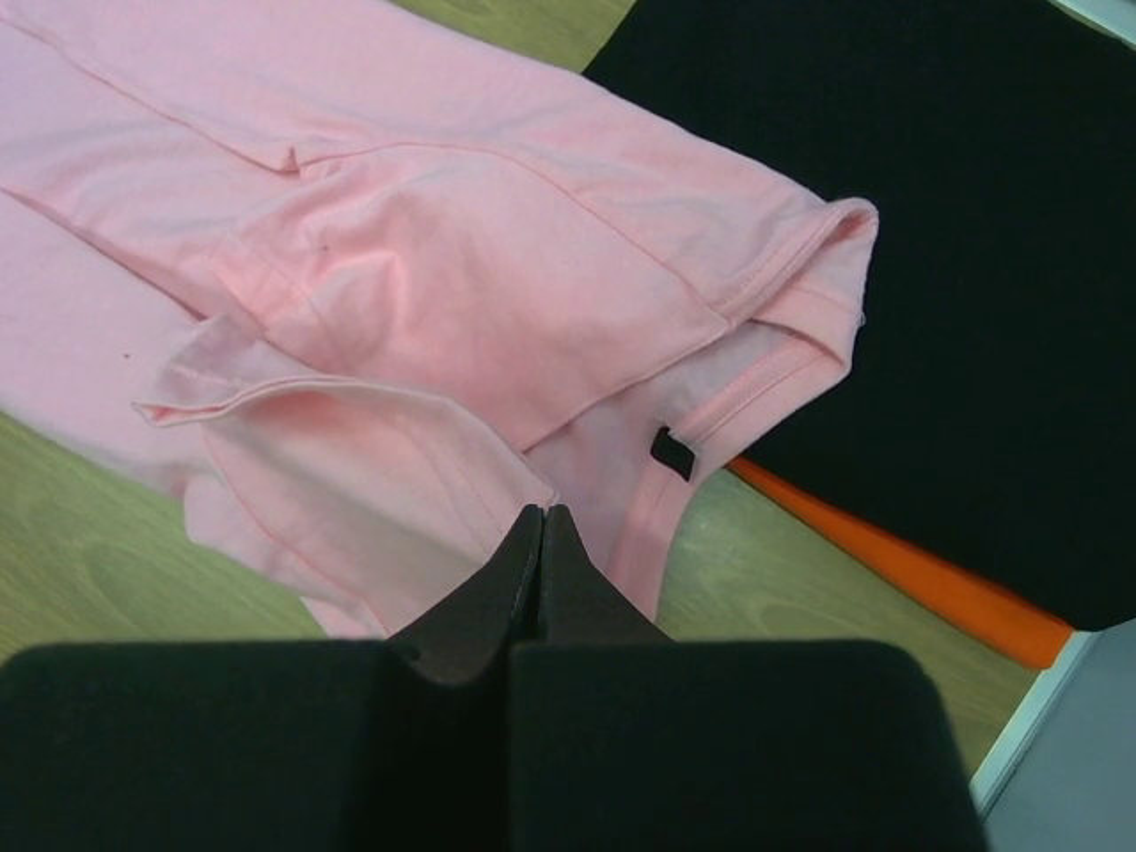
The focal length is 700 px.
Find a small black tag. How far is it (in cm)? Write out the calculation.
Location: (668, 451)
Opposite edges: (655, 439), (693, 465)
Span in the image = √((693 - 655)² + (465 - 439)²) = 46 px
True span ≈ 1.8 cm
Depth = focal length · true span / span in the image = 700 · 1.8 / 46 = 27.4 cm
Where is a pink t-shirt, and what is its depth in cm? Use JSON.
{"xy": [455, 274], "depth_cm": 28.6}
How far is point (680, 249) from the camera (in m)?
0.253
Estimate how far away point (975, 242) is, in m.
0.258
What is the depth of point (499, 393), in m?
0.293
